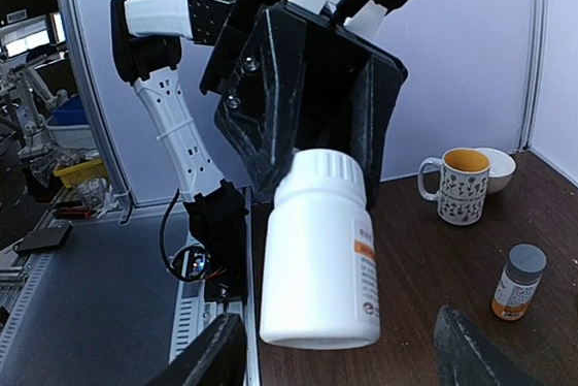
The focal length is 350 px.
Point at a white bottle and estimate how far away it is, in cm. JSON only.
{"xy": [319, 298], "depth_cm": 8.1}
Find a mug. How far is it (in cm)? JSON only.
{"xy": [454, 190], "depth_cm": 57.0}
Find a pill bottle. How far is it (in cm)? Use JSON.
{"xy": [528, 260], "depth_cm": 37.6}
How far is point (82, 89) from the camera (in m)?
0.568
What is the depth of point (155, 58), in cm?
42.6
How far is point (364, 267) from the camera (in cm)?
9.0
